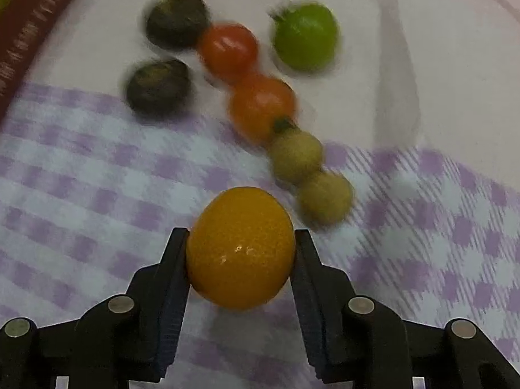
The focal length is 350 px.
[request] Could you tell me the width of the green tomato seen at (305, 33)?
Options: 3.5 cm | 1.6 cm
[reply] 3.5 cm
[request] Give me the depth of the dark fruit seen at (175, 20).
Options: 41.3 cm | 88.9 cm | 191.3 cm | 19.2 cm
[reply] 19.2 cm
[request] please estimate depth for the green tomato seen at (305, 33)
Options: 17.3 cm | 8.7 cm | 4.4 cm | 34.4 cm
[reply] 17.3 cm
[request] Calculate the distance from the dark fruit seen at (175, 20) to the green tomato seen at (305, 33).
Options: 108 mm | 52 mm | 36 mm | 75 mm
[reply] 75 mm
